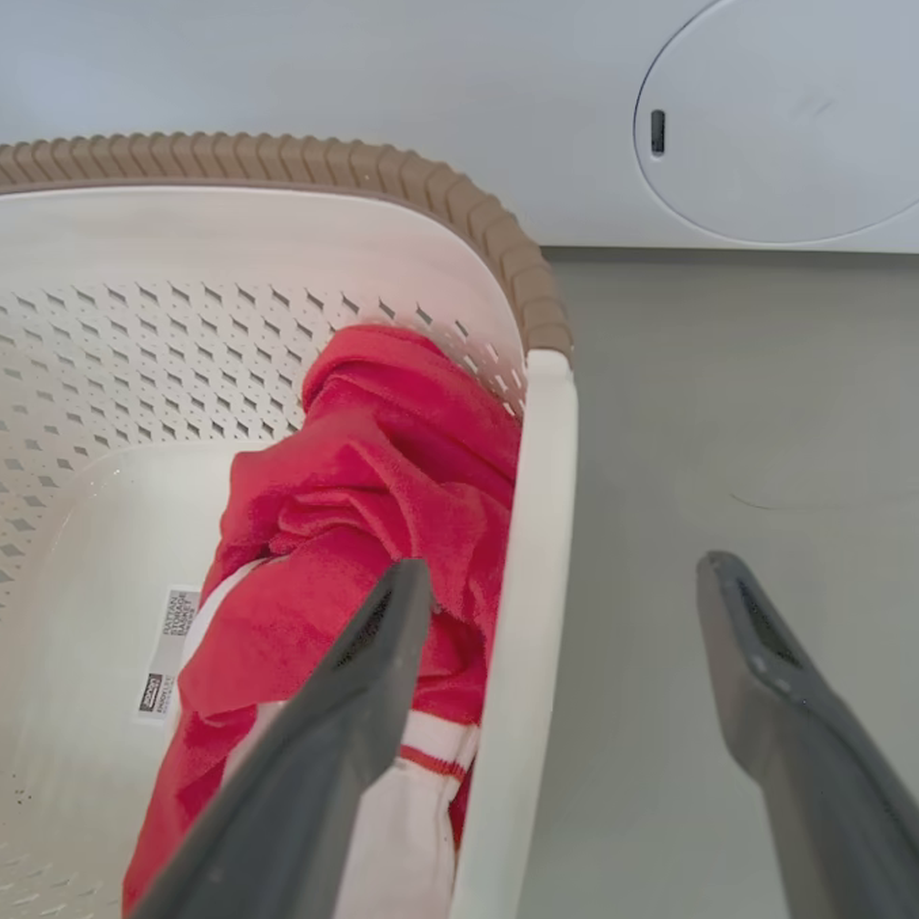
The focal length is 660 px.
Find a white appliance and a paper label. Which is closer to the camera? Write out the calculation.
White appliance: at (682, 110), depth ≈ 20.3 cm
Paper label: at (169, 635), depth ≈ 27.1 cm
Compare the depths: 20.3 < 27.1
Closer to the camera: white appliance
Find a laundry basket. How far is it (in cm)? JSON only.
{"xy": [6, 330], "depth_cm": 22.3}
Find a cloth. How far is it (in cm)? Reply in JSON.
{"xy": [386, 486], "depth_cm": 15.1}
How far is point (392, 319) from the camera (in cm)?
18.8
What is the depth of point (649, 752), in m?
0.231
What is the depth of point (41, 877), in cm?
23.7
